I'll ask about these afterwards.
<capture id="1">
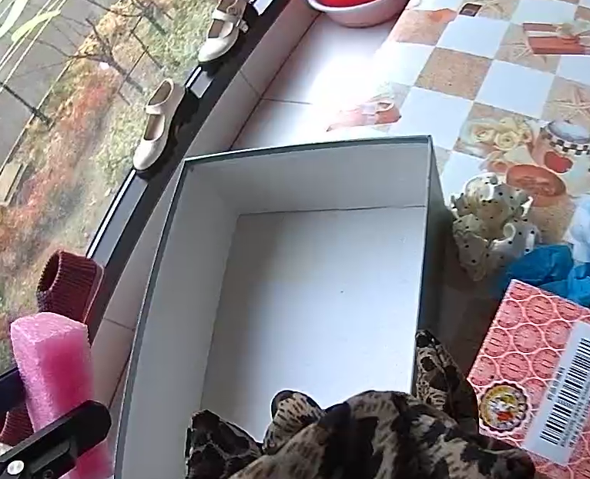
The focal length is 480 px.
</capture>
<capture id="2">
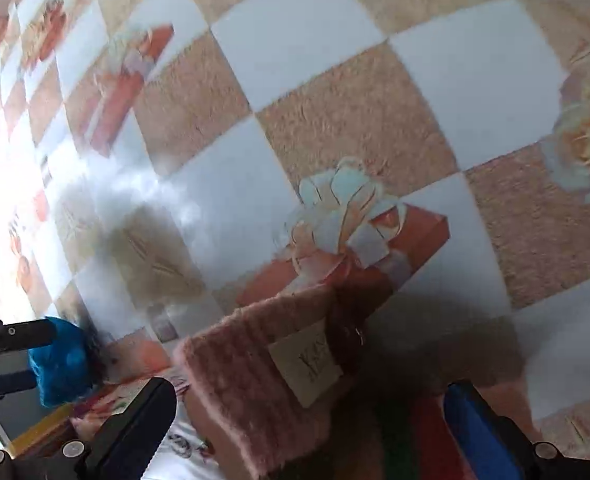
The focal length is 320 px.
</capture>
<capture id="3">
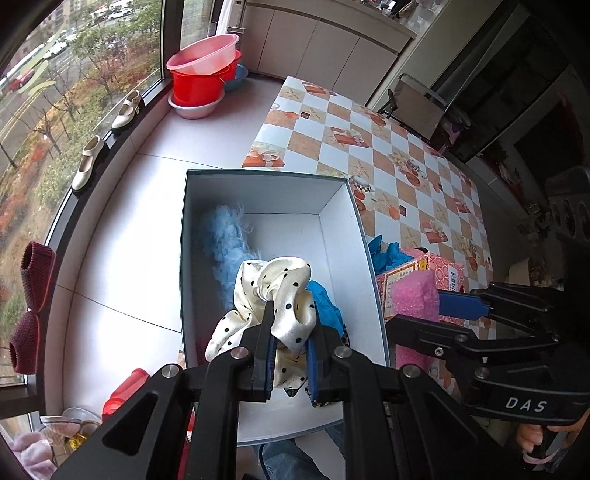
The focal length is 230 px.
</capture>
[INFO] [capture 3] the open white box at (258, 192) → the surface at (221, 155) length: 88.6 centimetres
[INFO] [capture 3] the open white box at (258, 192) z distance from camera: 28.3 centimetres
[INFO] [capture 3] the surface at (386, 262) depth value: 34.6 centimetres
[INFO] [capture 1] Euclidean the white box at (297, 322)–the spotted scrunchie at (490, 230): 17.3 centimetres
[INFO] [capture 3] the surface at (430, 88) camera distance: 100.2 centimetres
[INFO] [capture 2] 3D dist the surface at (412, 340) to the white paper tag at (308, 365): 5.4 centimetres
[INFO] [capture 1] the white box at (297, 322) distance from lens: 39.0 centimetres
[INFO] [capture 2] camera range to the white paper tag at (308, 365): 10.2 centimetres
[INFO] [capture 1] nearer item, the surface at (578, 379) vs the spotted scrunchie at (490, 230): the surface at (578, 379)
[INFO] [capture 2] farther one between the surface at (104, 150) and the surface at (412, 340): the surface at (104, 150)
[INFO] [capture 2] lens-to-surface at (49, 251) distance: 22.7 centimetres
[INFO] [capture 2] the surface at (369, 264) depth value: 13.1 centimetres
